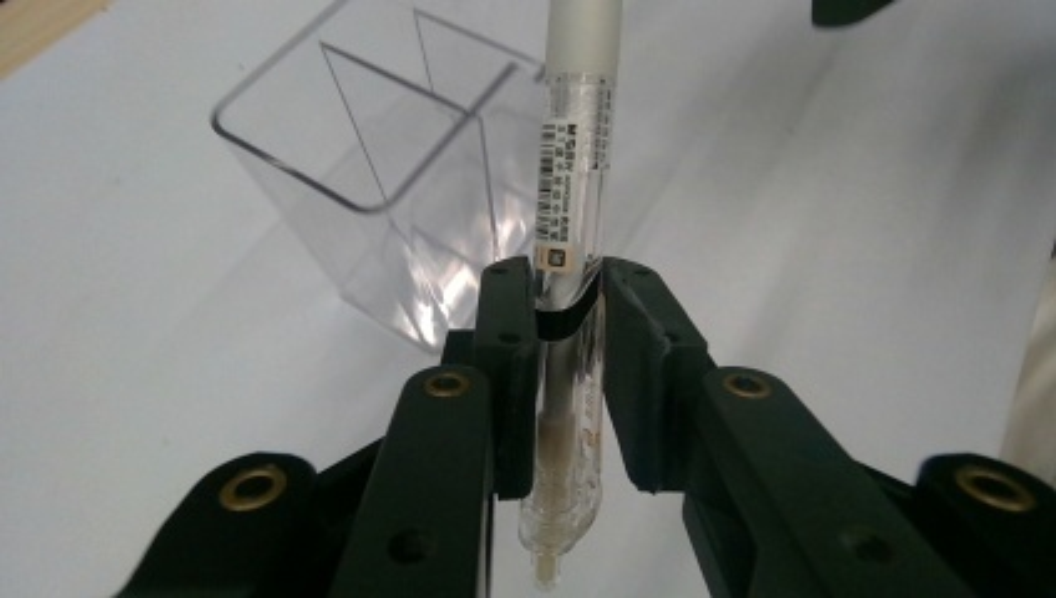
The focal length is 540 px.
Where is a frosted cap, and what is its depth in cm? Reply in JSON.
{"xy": [589, 56], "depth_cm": 7.7}
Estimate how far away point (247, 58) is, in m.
0.295
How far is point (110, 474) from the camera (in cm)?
20.6
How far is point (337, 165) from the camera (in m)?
0.246
